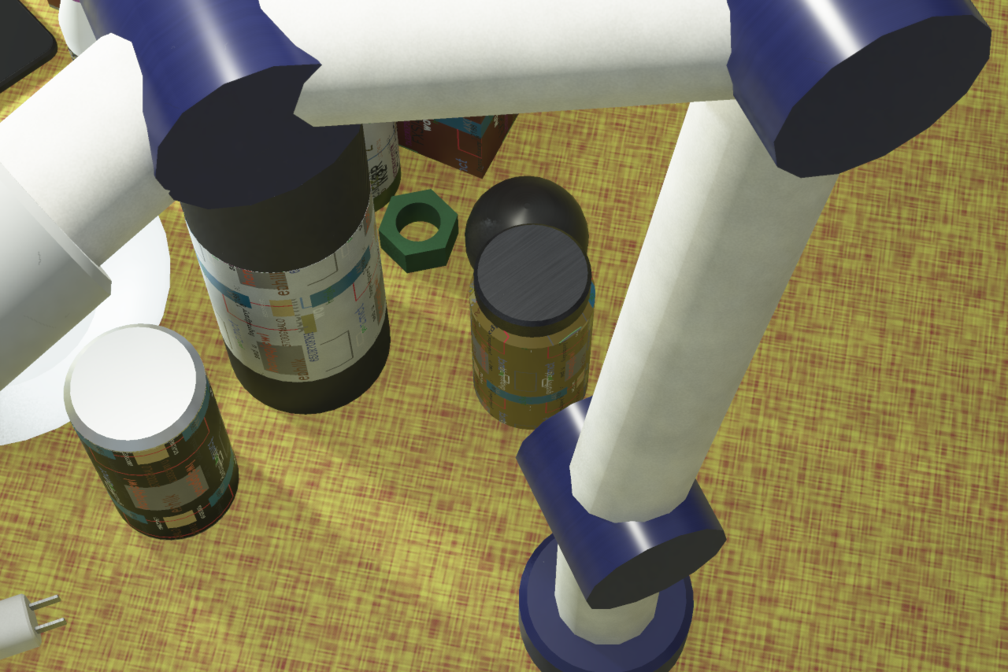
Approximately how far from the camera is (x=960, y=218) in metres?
1.018

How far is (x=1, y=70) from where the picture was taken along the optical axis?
105.7cm

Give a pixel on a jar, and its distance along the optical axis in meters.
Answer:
(531, 323), 0.854 meters

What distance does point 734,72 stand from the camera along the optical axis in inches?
18.97

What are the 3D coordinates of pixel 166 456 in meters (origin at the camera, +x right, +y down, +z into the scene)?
(-0.156, 0.056, 0.841)

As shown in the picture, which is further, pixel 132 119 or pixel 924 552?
pixel 924 552

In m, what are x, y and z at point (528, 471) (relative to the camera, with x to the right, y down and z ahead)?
(0.010, 0.058, 0.769)

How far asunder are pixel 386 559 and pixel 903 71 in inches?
20.42

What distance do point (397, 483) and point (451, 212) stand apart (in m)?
0.156

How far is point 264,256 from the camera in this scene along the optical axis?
81.3cm

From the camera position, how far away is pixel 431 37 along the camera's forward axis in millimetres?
499

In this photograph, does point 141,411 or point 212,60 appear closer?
point 212,60

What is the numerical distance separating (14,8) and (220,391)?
284mm

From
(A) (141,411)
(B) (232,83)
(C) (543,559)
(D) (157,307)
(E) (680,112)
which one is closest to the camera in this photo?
(B) (232,83)

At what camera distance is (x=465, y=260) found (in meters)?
1.007

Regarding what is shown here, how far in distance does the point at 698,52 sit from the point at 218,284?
42.3cm

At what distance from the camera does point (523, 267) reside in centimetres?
86.7

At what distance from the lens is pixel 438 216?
1002 millimetres
